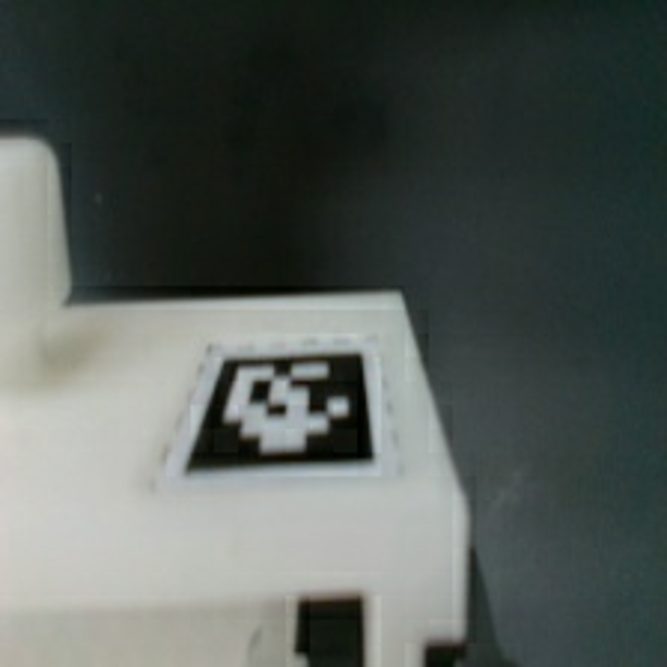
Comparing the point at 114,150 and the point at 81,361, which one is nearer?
the point at 81,361

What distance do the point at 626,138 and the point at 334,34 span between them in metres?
0.079

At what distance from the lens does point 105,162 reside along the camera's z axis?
125mm

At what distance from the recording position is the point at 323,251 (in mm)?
131

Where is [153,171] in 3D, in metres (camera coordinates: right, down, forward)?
(-0.049, -0.024, 0.126)

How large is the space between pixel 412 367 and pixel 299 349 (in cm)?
1.8

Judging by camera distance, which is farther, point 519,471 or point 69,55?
point 519,471

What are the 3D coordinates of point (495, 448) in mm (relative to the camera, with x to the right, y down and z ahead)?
(48, 20, 143)

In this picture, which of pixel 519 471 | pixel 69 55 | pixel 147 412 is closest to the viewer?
pixel 147 412

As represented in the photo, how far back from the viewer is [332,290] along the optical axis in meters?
0.133

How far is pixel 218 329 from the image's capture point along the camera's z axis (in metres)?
0.078

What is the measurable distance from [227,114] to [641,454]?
13.4 cm

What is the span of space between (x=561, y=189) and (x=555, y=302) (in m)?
0.018

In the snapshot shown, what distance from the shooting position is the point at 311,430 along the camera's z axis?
0.055m

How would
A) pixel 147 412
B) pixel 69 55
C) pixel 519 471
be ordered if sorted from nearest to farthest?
pixel 147 412
pixel 69 55
pixel 519 471

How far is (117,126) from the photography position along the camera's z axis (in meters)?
0.124

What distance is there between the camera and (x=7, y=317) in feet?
0.185

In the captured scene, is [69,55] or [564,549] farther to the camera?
[564,549]

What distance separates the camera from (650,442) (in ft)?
0.470

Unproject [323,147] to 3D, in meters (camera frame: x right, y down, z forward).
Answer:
(-0.004, -0.027, 0.125)

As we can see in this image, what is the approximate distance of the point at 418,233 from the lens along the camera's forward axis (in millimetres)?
130

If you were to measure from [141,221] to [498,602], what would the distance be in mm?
128

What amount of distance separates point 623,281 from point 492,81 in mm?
51
